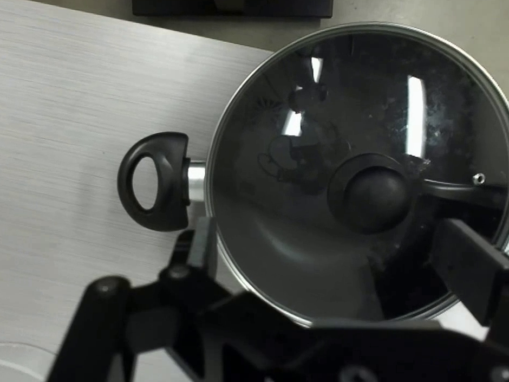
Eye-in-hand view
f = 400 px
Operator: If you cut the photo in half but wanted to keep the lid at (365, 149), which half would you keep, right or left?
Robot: right
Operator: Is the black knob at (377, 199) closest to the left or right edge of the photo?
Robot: right
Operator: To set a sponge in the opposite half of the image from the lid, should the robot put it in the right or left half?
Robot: left
